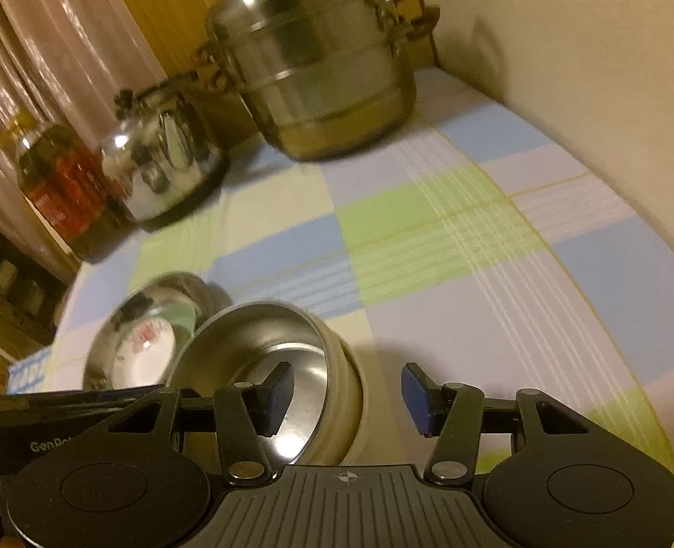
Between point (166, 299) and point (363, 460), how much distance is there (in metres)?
0.30

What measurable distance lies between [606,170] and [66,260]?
2.49 meters

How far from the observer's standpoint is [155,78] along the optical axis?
1220mm

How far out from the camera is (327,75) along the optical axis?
14.90 inches

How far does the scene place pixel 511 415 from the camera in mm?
78

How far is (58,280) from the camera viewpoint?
184.9 cm

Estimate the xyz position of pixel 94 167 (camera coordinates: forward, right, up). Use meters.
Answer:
(0.521, -0.463, 0.208)

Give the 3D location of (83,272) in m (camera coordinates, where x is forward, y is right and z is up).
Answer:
(0.593, -0.539, 0.010)

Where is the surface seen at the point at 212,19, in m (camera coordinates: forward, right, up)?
(0.363, -0.174, 0.357)

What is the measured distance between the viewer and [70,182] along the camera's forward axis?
0.47 m

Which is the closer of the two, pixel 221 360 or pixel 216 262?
pixel 221 360

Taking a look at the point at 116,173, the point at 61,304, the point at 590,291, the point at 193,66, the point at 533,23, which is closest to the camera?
the point at 590,291

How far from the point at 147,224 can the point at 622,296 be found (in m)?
0.67

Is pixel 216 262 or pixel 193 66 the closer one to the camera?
pixel 216 262

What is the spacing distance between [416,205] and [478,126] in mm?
183

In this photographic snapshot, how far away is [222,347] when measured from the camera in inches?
7.40

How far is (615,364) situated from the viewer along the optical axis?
0.18 m

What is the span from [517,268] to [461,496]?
10.24 inches

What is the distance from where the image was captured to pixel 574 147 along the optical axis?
326mm

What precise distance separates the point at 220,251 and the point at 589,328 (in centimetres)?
41.8

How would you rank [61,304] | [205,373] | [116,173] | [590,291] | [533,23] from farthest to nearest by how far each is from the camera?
[61,304] > [116,173] > [533,23] > [590,291] > [205,373]

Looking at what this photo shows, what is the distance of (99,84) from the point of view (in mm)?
1120

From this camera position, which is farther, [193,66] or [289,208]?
[193,66]
